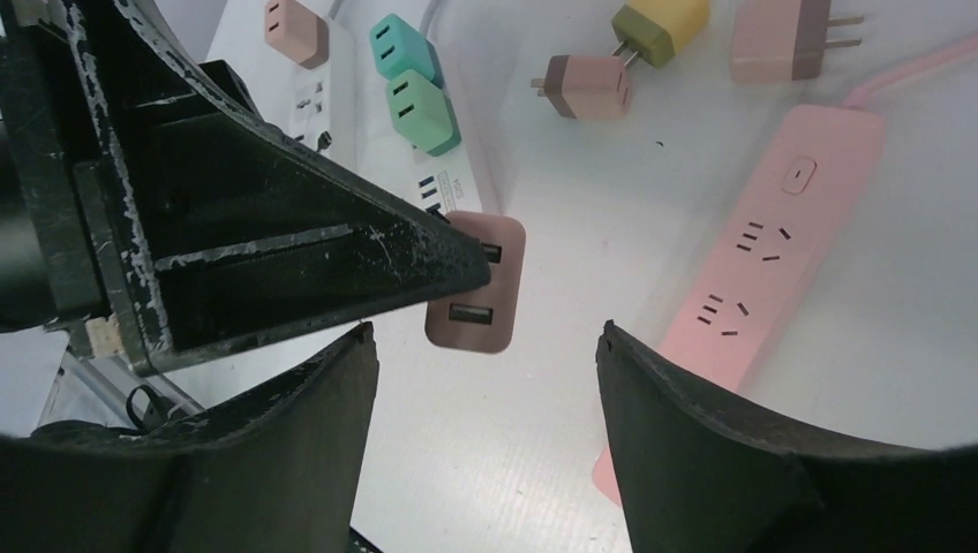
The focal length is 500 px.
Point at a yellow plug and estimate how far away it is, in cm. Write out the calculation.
Pixel: (656, 25)
Opposite edges: (616, 33), (696, 33)
Apparent size = 696 - 616 = 80 px
Actual size ~ 4.8 cm
Distance = focal length * actual size / apparent size = 500 * 4.8 / 80 = 30.0 cm
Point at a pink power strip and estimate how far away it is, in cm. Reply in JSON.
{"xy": [813, 175], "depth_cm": 24.3}
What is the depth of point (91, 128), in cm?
12.2
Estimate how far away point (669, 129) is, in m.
0.311
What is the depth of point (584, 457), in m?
0.301
